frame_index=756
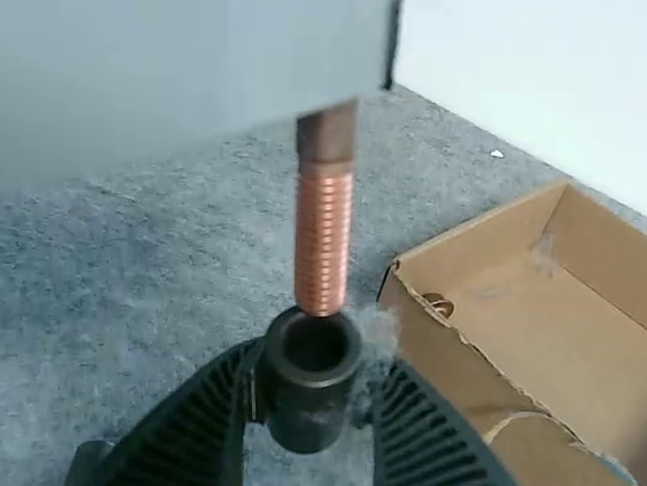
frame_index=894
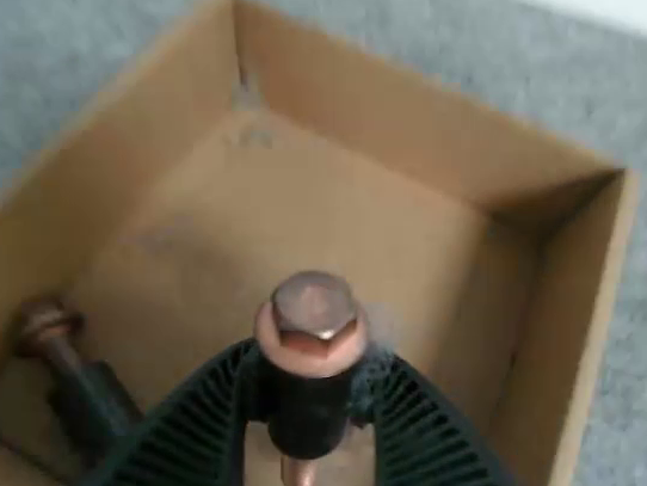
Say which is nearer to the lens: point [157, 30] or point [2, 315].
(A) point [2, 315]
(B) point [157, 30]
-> A
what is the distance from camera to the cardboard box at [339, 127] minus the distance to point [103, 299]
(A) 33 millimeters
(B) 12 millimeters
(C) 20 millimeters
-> A
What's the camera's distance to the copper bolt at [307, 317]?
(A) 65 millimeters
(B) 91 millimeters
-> B
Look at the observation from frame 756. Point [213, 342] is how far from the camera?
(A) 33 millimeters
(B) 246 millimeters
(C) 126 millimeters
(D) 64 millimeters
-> B
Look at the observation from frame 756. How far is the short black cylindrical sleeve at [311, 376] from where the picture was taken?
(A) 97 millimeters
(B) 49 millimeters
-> A
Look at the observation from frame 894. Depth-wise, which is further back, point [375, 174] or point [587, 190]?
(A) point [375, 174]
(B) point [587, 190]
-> A
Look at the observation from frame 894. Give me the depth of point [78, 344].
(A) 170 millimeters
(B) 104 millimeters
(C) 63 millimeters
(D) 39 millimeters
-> A
